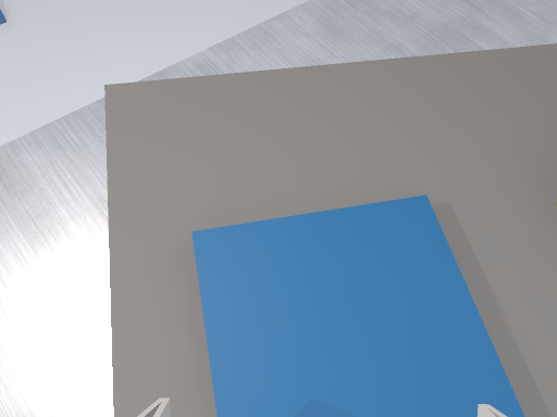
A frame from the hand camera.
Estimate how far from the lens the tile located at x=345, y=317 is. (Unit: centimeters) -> 16.1cm
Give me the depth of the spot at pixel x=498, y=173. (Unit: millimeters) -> 211mm
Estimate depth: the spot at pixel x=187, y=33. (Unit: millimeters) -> 1548mm
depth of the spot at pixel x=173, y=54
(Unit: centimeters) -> 149.0cm
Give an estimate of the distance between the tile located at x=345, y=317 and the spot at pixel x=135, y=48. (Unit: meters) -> 1.535m
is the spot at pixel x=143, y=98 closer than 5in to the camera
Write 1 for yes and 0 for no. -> 0
